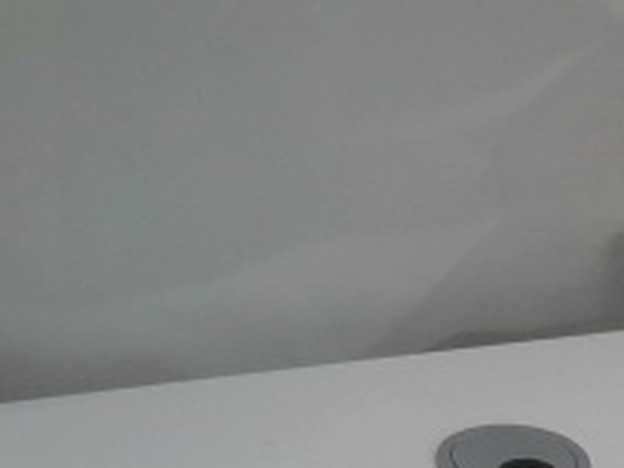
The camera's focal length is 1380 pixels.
The distance between the lens and the small grey round grommet at [512, 460] is 56 cm.
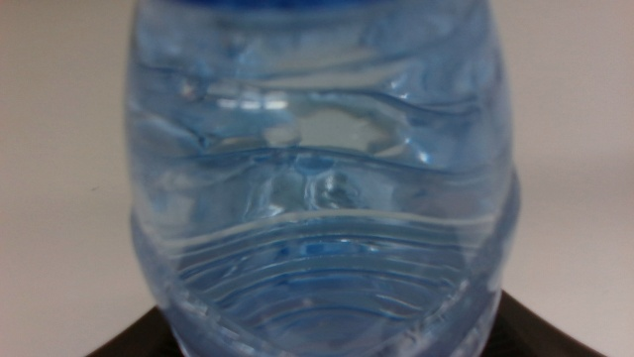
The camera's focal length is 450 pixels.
The distance between the lens and the bottle at [322, 170] is 18 cm.
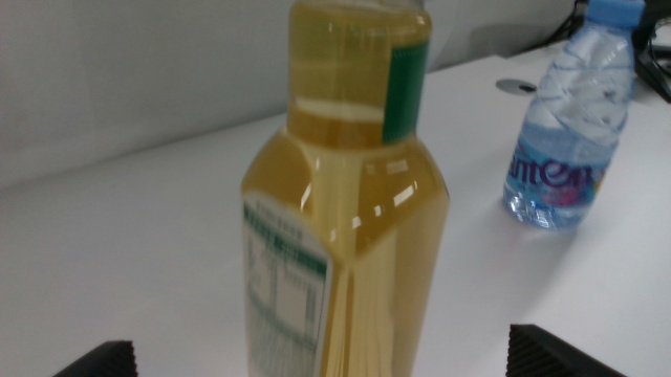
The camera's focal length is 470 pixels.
The distance between the lens and the point at [583, 175] is 32 cm.
